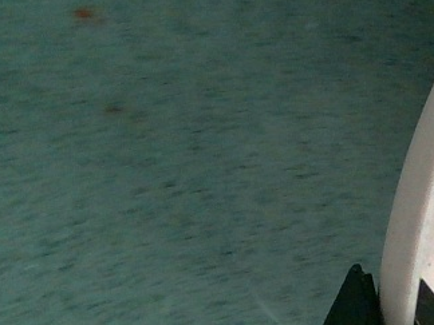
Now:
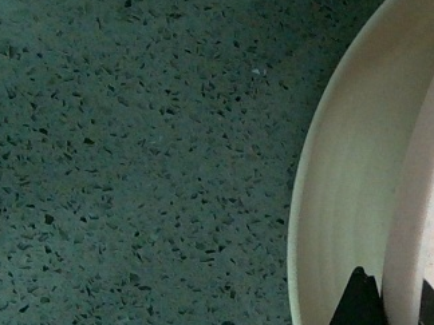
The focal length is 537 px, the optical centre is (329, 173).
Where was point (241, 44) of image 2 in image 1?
out of view
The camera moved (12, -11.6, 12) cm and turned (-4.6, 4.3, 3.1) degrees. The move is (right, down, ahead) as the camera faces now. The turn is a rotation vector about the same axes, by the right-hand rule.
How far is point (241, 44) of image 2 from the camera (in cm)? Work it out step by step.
In image 1: out of view, so can't triangulate
Depth ~ 17.3 cm
